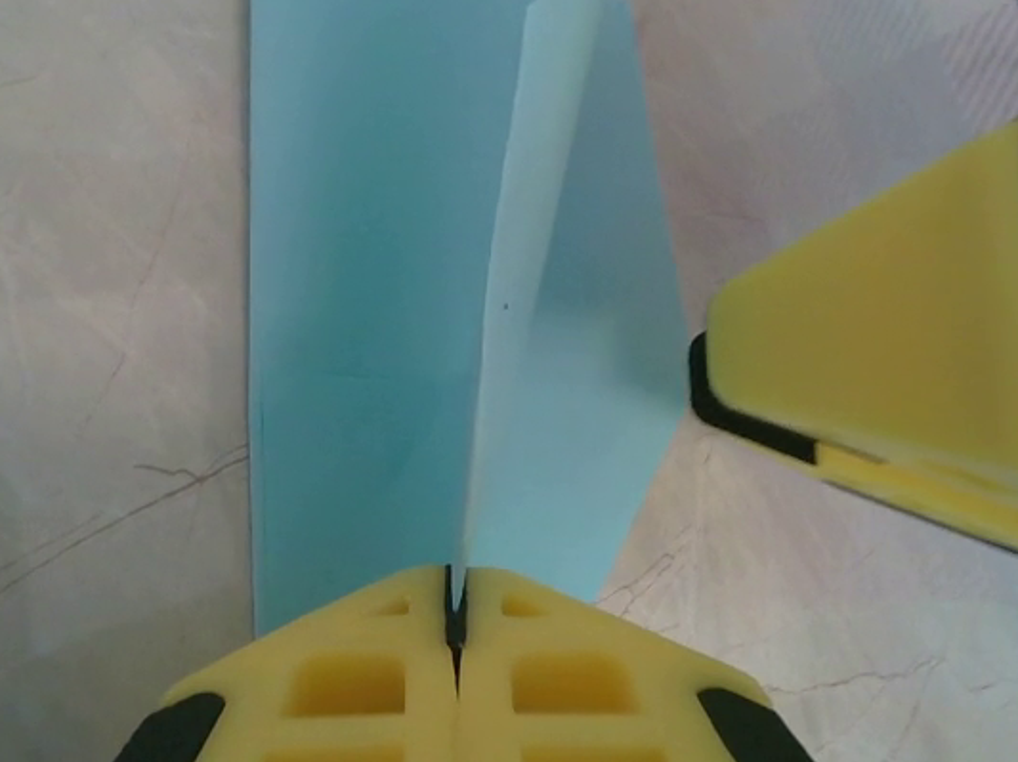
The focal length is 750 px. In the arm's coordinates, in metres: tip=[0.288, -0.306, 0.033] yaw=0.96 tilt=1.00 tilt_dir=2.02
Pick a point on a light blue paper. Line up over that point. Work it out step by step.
Light blue paper: at (421, 48)
Going straight down, the gripper lands at: (389, 612)
Error right in the picture ~ 0.001 m
Error up in the picture ~ 0.096 m
Picture right, in the arm's axes = (cos(yaw), sin(yaw)) = (cos(0.96), sin(0.96)) = (0.574, 0.819)
Picture up, in the arm's axes = (-sin(yaw), cos(yaw)) = (-0.819, 0.574)
Move = error right * picture right + error up * picture up = 0.001 * (0.574, 0.819) + 0.096 * (-0.819, 0.574) = (-0.078, 0.056) m
Goal = tip + move = (0.288, -0.306) + (-0.078, 0.056) = (0.210, -0.250) m
Distance to move = sqrt((-0.078)**2 + 0.056**2) = 0.096 m
Lined up before the move (within 0.02 m)? 0.096 >= 0.02, so no
